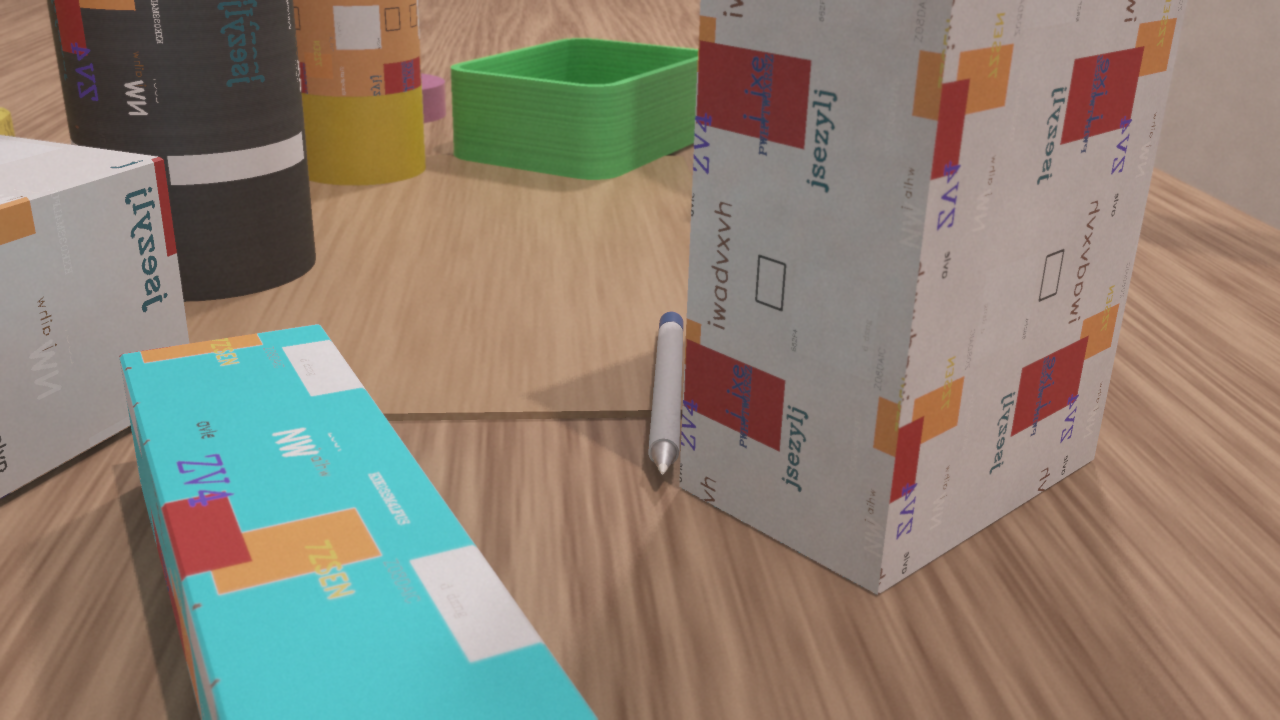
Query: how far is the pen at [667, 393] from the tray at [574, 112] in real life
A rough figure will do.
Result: Between the tray at [574, 112] and the pen at [667, 393], the distance is 256 millimeters.
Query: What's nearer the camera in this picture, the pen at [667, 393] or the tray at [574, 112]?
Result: The pen at [667, 393] and the tray at [574, 112] differ in depth, and the closer of them is the pen.
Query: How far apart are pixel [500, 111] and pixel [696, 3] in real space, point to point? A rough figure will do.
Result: The real-world distance between pixel [500, 111] and pixel [696, 3] is approximately 715 millimeters.
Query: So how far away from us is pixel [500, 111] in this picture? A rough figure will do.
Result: Measured from the camera, pixel [500, 111] is 556 millimeters away.
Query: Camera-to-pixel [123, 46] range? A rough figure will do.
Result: The distance between the lens and pixel [123, 46] is 357 millimeters.
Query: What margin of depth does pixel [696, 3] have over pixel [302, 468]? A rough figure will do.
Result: Measured from the camera, pixel [696, 3] sits behind pixel [302, 468] by 990 millimeters.
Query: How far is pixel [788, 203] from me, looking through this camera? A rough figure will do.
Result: The distance from the camera to pixel [788, 203] comes out to 239 millimeters.
